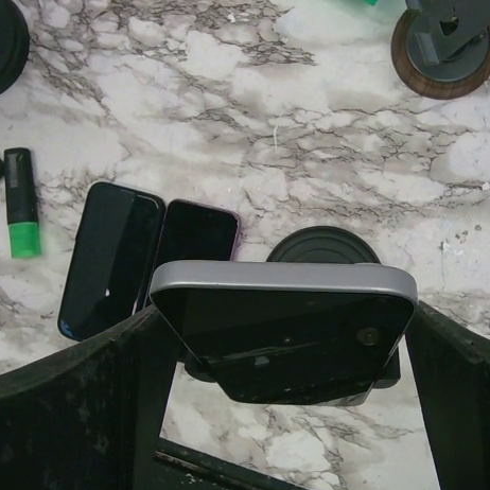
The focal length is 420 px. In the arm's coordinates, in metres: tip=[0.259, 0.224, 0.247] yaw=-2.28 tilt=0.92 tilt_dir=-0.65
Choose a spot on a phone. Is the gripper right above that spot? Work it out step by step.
Phone: at (283, 319)
Spot straight below the gripper: (290, 312)
Error right in the picture ≈ 0.002 m
Error up in the picture ≈ 0.001 m
Picture right, in the arm's axes = (cos(yaw), sin(yaw)) = (cos(-2.28), sin(-2.28)) = (-0.651, -0.759)
Picture up, in the arm's axes = (-sin(yaw), cos(yaw)) = (0.759, -0.651)
Move = error right × picture right + error up × picture up = 0.002 × (-0.651, -0.759) + 0.001 × (0.759, -0.651) = (-0.001, -0.002) m
Target = tip + move = (0.259, 0.224) + (-0.001, -0.002) = (0.258, 0.222) m
Distance to move = √((-0.001)² + (-0.002)²) = 0.002 m
Lined up (within 0.02 m)? 0.002 < 0.02, so yes
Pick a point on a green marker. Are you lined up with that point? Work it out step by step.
Green marker: at (22, 203)
Spot straight below the gripper: (290, 312)
Error right in the picture ≈ -0.282 m
Error up in the picture ≈ 0.089 m
Picture right, in the arm's axes = (cos(yaw), sin(yaw)) = (cos(-2.28), sin(-2.28)) = (-0.651, -0.759)
Picture up, in the arm's axes = (-sin(yaw), cos(yaw)) = (0.759, -0.651)
Move = error right × picture right + error up × picture up = -0.282 × (-0.651, -0.759) + 0.089 × (0.759, -0.651) = (0.251, 0.156) m
Target = tip + move = (0.259, 0.224) + (0.251, 0.156) = (0.510, 0.380) m
Distance to move = √(0.251² + 0.156²) = 0.296 m
Lined up (within 0.02 m)? 0.296 ≥ 0.02, so no
